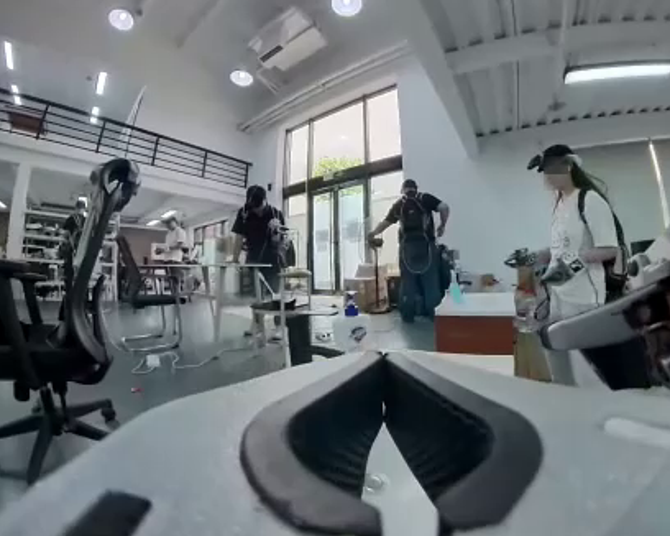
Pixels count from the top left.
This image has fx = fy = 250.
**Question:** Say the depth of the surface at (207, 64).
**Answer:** ~503.8 cm

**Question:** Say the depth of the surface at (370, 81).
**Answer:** ~432.4 cm

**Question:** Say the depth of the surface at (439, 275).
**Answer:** ~281.3 cm

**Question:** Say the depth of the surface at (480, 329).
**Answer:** ~111.1 cm

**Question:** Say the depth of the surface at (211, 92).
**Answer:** ~548.6 cm

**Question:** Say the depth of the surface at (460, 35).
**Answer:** ~134.3 cm

